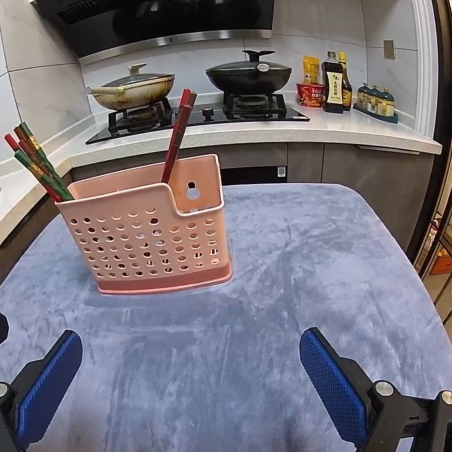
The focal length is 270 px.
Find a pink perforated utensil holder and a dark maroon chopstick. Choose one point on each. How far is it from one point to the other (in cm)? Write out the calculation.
Pink perforated utensil holder: at (144, 235), depth ≈ 29.1 cm
Dark maroon chopstick: at (188, 98), depth ≈ 21.4 cm
Gap across the image ≈ 13.0 cm
Depth gap = 29.1 − 21.4 = 7.7 cm
Distance = √(gap across the image² + depth gap²) = √(13.0² + 7.7²) = 15.1 cm
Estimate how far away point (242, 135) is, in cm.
69.2
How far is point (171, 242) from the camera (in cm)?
29.8
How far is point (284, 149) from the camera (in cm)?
71.7
